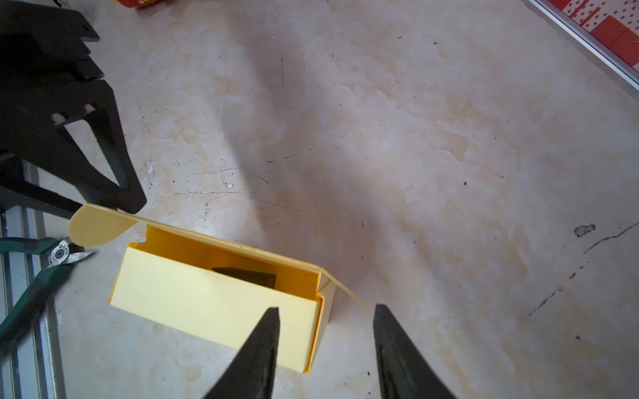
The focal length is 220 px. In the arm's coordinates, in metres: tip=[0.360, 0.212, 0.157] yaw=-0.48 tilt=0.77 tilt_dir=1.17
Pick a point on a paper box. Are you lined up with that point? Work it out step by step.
Paper box: pixel (169, 288)
Going straight down, the gripper lands at: (328, 303)
Offset right in the image: about -0.107 m
Offset up in the image: about 0.009 m
Image right, in the arm's axes = (cos(yaw), sin(yaw)) = (cos(-0.48), sin(-0.48)) = (0.887, -0.462)
Image up, in the arm's axes = (-sin(yaw), cos(yaw)) = (0.462, 0.887)
Move = offset right * image right + offset up * image up = -0.107 * (0.887, -0.462) + 0.009 * (0.462, 0.887) = (-0.091, 0.057) m
New position = tip + move = (0.360, 0.212) + (-0.091, 0.057) = (0.269, 0.269) m
Length of the move = sqrt((-0.091)^2 + 0.057^2) = 0.107 m
Lined up (within 0.02 m)? 0.107 >= 0.02, so no
